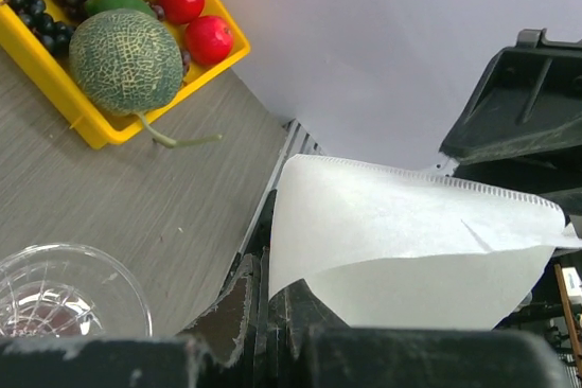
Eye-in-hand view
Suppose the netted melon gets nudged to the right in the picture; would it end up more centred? Yes
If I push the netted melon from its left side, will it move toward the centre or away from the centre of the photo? Toward the centre
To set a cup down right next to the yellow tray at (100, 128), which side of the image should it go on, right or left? Left
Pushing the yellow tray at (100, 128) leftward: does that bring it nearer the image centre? No
